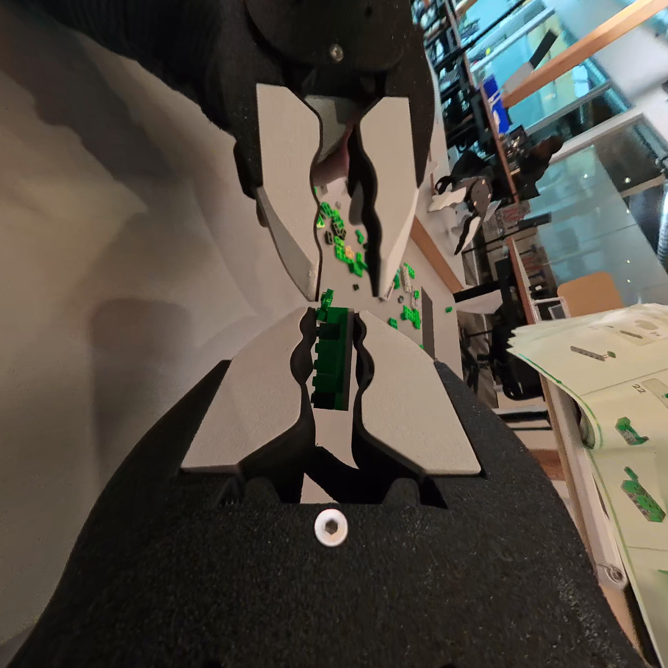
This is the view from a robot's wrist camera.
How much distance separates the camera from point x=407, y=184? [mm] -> 135mm.
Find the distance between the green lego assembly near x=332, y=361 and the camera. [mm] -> 130mm.
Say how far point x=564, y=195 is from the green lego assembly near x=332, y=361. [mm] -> 5961mm.
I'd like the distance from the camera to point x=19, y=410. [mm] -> 121mm.
